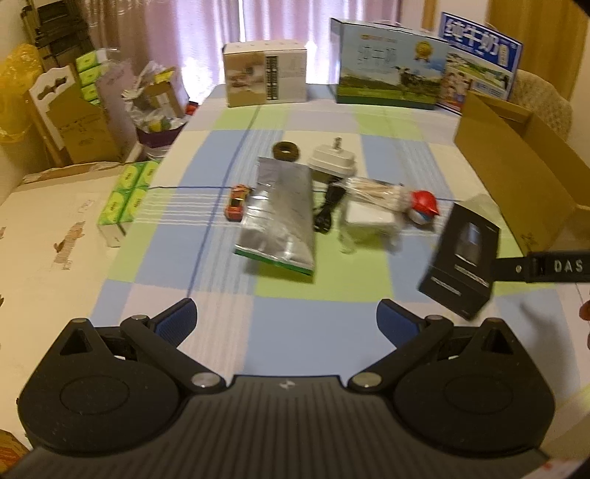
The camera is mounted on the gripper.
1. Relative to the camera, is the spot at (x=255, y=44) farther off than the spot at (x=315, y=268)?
Yes
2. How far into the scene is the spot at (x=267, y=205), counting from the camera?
0.298 m
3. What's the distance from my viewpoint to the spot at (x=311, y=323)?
0.262 m
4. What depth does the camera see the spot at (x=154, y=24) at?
1.087 m
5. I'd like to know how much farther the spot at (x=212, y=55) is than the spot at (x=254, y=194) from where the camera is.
0.985 m
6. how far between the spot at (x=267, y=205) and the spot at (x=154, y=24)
1.591 m
